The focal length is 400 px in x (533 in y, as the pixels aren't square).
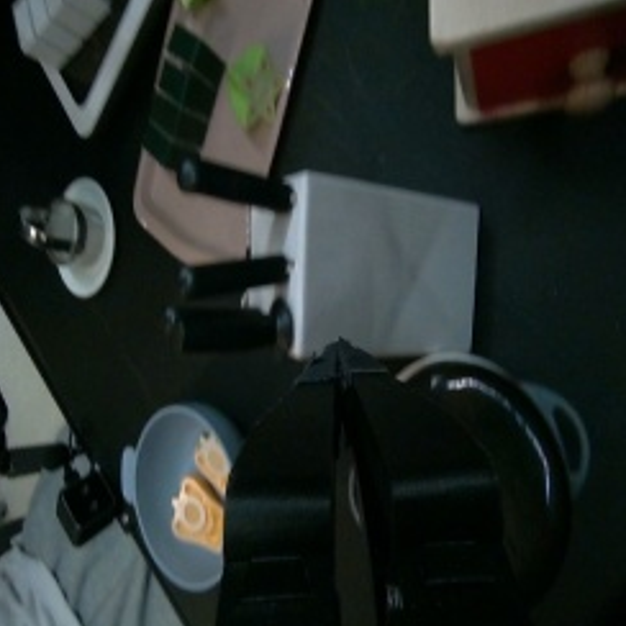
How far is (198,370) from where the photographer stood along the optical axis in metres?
0.423

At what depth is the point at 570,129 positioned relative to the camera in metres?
0.269

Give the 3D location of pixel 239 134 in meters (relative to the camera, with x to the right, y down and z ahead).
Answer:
(-0.070, -0.128, 0.388)

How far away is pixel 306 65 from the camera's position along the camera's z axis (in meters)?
0.367

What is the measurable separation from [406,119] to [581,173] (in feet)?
0.418

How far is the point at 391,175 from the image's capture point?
1.071ft

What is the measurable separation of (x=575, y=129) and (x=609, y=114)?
19 mm

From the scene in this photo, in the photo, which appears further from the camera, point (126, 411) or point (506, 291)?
point (126, 411)

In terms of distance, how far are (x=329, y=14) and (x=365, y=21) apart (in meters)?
0.037

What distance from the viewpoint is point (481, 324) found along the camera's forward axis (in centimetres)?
29.2

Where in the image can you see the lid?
(542, 419)

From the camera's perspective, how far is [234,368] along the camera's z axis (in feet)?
1.318

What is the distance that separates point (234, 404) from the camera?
0.401 m

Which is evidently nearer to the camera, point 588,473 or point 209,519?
point 588,473

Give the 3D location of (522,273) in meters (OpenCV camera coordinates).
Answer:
(0.147, -0.021, 0.281)

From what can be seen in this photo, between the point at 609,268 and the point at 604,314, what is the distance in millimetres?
23

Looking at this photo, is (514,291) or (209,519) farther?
(209,519)

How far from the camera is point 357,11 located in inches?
13.51
